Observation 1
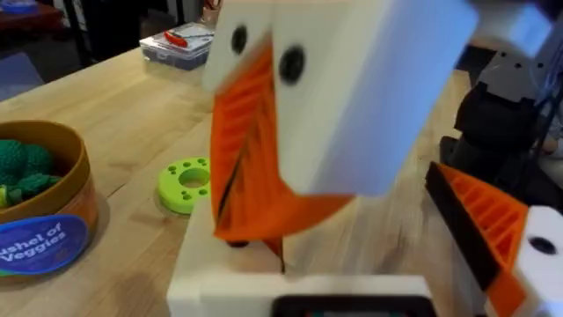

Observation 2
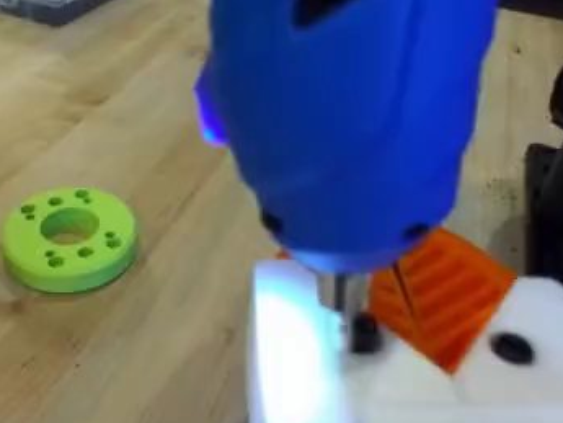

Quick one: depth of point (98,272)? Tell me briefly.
Around 360 millimetres.
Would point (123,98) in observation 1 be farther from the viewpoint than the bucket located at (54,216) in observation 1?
yes
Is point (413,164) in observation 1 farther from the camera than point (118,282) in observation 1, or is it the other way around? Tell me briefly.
Point (413,164) in observation 1 is the farther one.
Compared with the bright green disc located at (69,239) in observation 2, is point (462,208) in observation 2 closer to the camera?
no
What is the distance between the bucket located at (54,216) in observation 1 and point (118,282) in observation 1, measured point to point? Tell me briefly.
Close to 86 millimetres.
